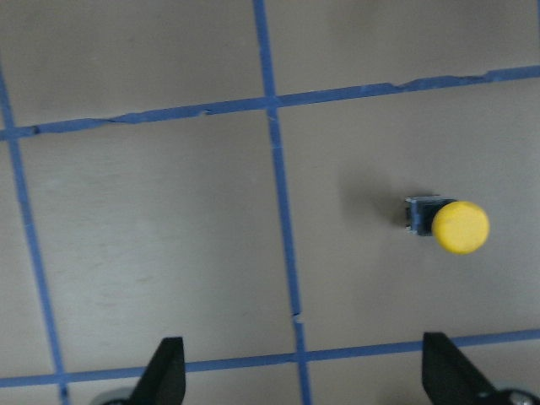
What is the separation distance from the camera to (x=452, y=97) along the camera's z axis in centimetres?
33.9

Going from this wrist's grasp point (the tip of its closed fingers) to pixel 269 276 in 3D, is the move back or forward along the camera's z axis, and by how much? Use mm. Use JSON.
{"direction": "forward", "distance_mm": 207}

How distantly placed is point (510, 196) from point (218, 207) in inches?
10.30

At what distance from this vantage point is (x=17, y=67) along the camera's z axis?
1.144 feet

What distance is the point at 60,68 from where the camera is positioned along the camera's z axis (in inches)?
13.69

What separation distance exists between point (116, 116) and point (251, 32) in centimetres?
14.1

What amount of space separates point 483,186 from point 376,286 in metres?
0.130

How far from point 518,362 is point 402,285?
13.6 centimetres

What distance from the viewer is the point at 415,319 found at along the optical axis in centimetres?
36.7

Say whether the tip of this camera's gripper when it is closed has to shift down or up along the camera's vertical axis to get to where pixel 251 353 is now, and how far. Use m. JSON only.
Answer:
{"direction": "down", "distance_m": 0.089}

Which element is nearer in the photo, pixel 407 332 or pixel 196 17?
pixel 196 17

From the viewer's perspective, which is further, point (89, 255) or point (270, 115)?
point (89, 255)

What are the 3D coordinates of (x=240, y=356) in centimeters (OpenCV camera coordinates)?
(-3.0, 14.9, 38.0)

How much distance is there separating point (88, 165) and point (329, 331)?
0.272 meters

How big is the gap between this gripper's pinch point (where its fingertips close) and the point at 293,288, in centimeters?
20.9

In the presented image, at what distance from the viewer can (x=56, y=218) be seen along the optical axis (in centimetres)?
36.7

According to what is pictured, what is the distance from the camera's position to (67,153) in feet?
1.175

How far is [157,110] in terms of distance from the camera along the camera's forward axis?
35.0 cm

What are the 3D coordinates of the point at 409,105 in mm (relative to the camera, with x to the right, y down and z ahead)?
(120, -85, 341)

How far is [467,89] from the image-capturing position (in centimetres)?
33.7

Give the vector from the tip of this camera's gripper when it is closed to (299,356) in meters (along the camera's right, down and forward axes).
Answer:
(0.015, 0.090, 0.217)

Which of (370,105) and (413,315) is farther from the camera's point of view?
(413,315)

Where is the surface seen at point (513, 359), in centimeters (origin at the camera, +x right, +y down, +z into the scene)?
(22.9, 14.8, 36.9)

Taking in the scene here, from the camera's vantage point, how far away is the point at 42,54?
346 millimetres

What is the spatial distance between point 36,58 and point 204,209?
0.656 feet
